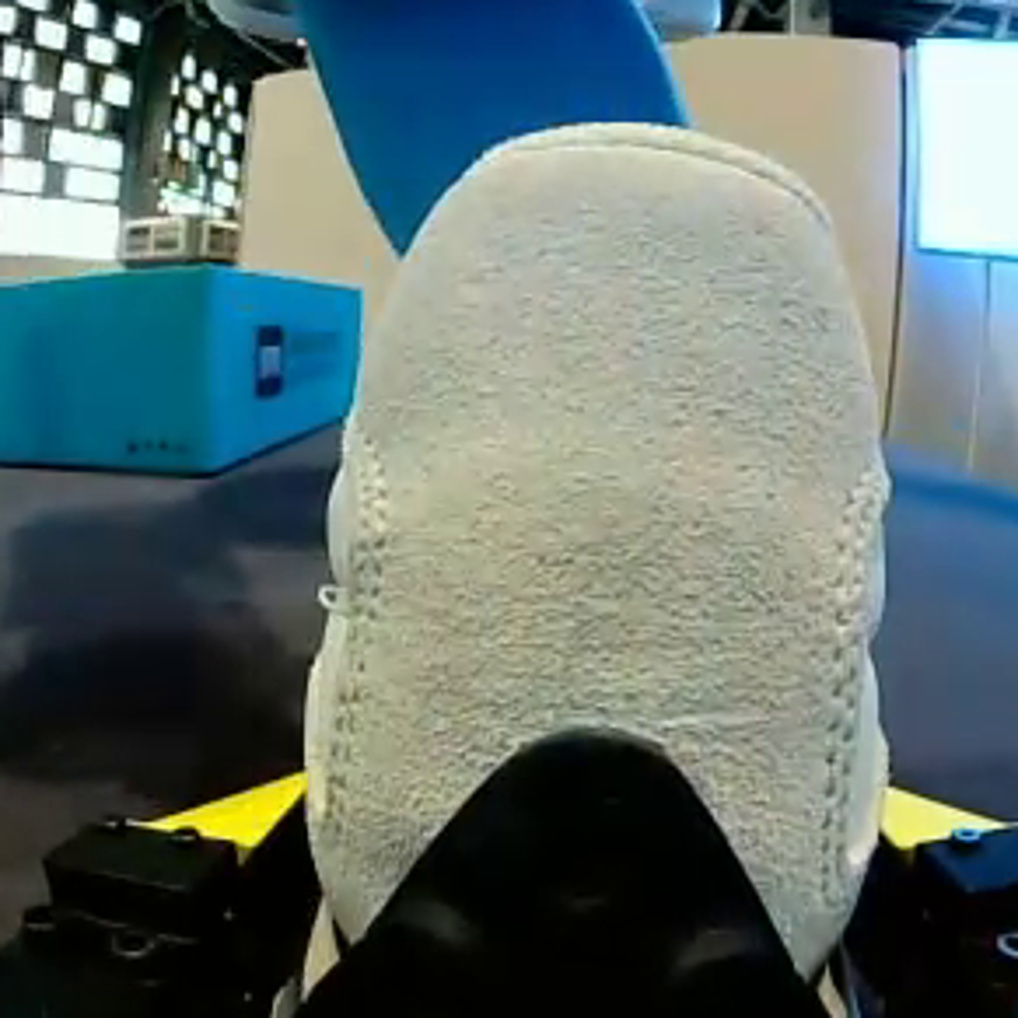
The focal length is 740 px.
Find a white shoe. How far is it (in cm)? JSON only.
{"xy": [606, 495], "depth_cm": 8.1}
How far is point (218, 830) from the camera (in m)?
0.09
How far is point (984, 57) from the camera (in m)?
1.57
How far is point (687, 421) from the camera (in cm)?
8.4
